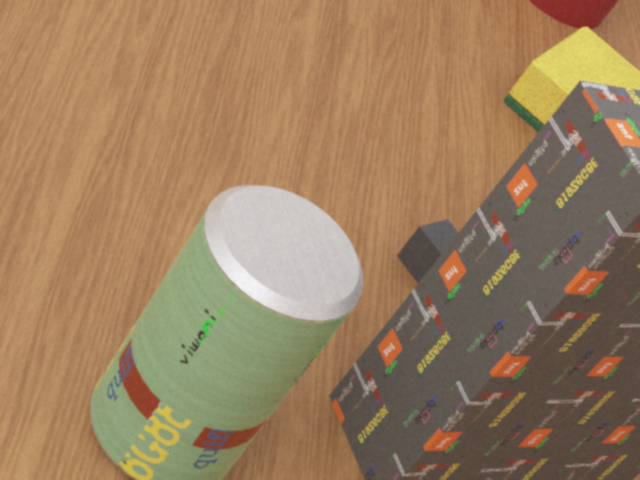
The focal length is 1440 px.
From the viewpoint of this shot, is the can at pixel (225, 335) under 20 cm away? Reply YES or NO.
NO
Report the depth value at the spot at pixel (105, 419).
58 cm
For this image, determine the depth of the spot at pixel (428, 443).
61 cm
